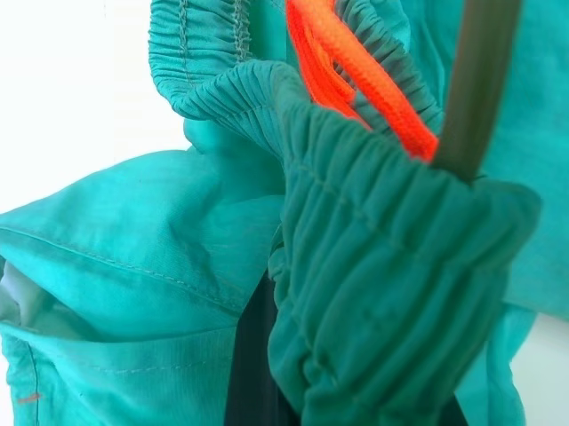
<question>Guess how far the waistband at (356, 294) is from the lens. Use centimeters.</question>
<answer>The camera is 6.0 centimeters from the waistband at (356, 294).</answer>
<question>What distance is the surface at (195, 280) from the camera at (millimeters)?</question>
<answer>Around 101 millimeters.</answer>
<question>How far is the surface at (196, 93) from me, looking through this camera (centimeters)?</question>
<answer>Approximately 10.0 centimeters.</answer>
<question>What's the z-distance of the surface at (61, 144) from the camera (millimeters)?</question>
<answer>Depth: 232 millimeters.</answer>
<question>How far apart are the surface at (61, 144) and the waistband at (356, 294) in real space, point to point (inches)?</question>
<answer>Looks like 9.6 inches.</answer>
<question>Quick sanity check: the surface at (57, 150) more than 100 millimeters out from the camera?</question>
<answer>Yes.</answer>
